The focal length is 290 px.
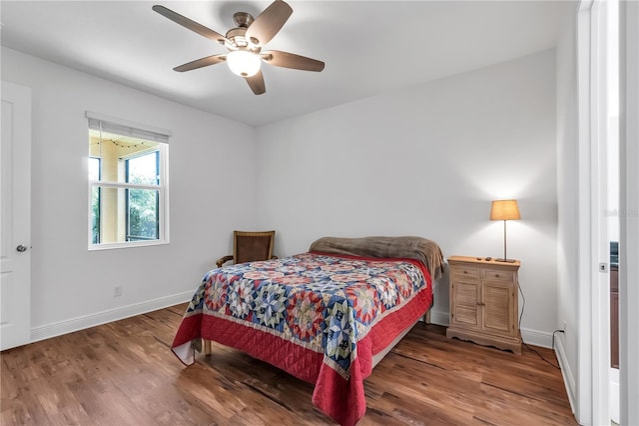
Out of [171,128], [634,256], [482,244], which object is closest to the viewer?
[634,256]

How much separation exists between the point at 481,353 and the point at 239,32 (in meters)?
3.12

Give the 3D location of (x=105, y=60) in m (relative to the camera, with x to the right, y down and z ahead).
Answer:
(-2.03, -1.44, 2.72)

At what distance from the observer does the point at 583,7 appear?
1596mm

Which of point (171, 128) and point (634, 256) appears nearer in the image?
point (634, 256)

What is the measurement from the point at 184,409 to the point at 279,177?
333 cm

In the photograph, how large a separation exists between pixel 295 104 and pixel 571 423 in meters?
3.87

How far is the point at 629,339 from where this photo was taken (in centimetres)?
81

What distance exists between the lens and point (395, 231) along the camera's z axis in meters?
3.41

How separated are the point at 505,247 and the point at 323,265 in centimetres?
172

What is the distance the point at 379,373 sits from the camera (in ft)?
6.97

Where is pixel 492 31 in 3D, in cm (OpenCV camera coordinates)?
(140, -146, 232)

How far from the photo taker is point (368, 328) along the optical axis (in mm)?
1775

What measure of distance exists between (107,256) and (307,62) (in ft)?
9.62

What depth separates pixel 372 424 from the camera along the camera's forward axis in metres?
1.61

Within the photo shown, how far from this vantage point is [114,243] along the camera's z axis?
3.32 metres

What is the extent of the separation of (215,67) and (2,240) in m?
2.40

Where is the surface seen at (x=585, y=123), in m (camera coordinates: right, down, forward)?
(1.49, -0.50, 1.61)

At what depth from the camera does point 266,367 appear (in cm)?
220

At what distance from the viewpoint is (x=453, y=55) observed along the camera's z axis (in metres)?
2.67

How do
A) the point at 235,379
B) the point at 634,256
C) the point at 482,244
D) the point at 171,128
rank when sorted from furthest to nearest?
1. the point at 171,128
2. the point at 482,244
3. the point at 235,379
4. the point at 634,256
